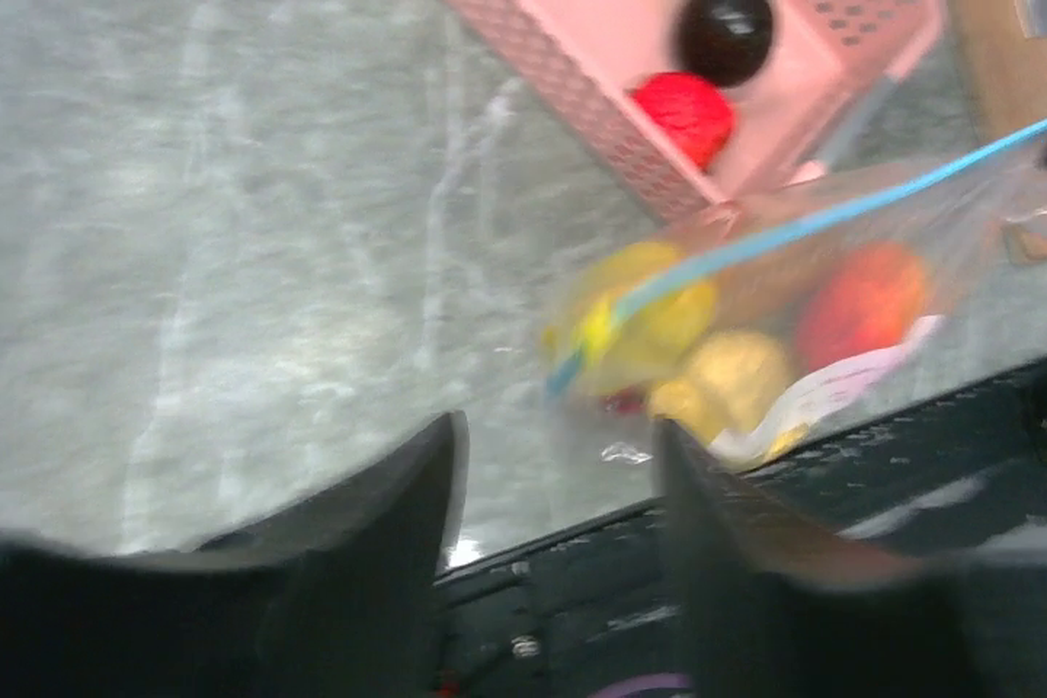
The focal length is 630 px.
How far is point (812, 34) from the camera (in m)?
0.449
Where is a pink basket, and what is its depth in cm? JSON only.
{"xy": [580, 58], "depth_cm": 31.6}
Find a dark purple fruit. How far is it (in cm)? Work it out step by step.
Pixel: (726, 28)
Edge pixels: (675, 43), (771, 43)
Span in the image = 771 - 675 = 96 px
True span ≈ 5.8 cm
Distance = focal length · true span / span in the image = 630 · 5.8 / 96 = 38.1 cm
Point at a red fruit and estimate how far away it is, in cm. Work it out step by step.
Pixel: (684, 102)
Edge pixels: (657, 74), (723, 146)
Span in the image = √((723 - 657)² + (146 - 74)²) = 98 px
True span ≈ 5.5 cm
Distance = focal length · true span / span in the image = 630 · 5.5 / 98 = 35.4 cm
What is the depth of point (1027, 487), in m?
0.482
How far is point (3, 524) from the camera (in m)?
0.313
